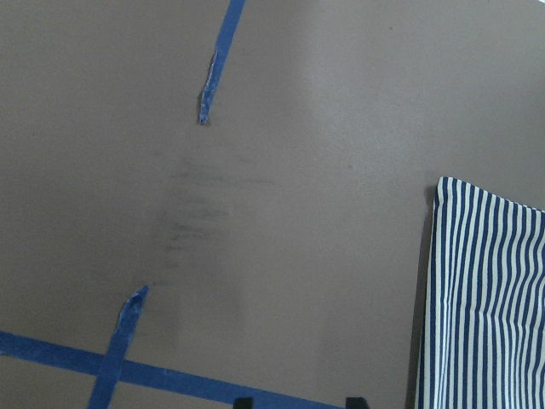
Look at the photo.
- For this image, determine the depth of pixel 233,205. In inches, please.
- 9.4 in
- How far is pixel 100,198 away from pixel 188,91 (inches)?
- 3.4 in
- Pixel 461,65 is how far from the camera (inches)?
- 13.0 in
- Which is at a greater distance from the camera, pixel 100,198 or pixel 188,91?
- pixel 188,91
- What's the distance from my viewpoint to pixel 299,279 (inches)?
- 9.3 in
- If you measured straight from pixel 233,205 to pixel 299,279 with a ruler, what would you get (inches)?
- 2.3 in
